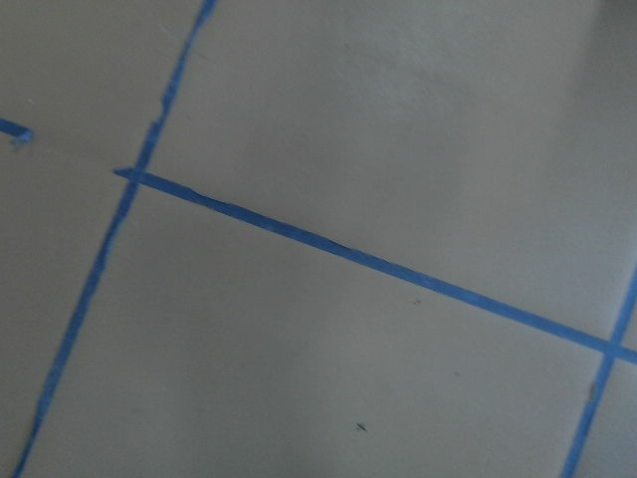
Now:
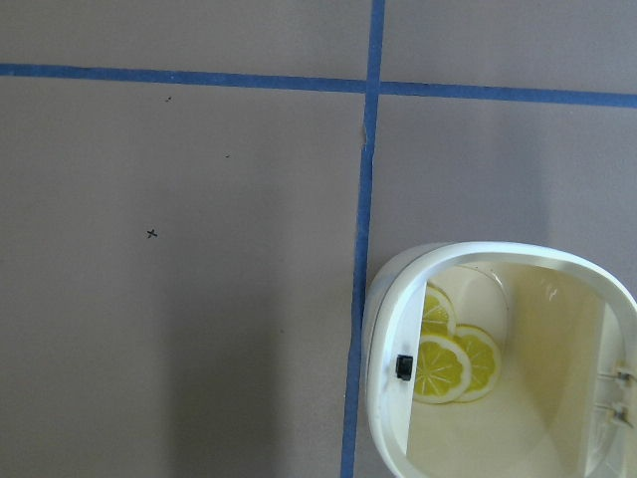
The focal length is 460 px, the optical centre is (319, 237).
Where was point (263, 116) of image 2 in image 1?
[503, 346]
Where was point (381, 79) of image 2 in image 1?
[622, 344]
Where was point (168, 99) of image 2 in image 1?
[416, 302]
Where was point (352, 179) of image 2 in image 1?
[569, 432]
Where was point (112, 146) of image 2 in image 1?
[348, 332]
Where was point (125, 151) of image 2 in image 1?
[359, 340]
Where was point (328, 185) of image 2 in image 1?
[545, 432]
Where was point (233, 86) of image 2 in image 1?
[482, 309]
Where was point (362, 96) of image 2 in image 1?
[601, 355]
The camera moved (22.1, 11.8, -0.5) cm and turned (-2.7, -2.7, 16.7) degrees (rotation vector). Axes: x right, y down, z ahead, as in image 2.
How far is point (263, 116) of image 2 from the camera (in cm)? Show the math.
Match in image 1: (503, 346)
Lens distortion: small
With the camera's turn undone = (503, 346) rotated by (2.7, 2.7, -16.7) degrees = (548, 265)
Parallax in x = 548 - 263 = 285 px
Pixels from centre = 548 - 319 = 229 px
Depth = (focal length * move right - pixels from centre * move ahead) / parallax = (460 * 22.1 - 229 * (-0.5)) / 285 = (10166 - (-114.5)) / 285 = 10280.5 / 285 = 36.1 cm
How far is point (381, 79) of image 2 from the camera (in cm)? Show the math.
Match in image 1: (622, 344)
Lens distortion: small
With the camera's turn undone = (622, 344) rotated by (2.7, 2.7, -16.7) degrees = (668, 228)
Parallax in x = 668 - 381 = 287 px
Pixels from centre = 668 - 319 = 349 px
Depth = (focal length * move right - pixels from centre * move ahead) / parallax = (460 * 22.1 - 349 * (-0.5)) / 287 = (10166 - (-174.5)) / 287 = 10340.5 / 287 = 36.0 cm
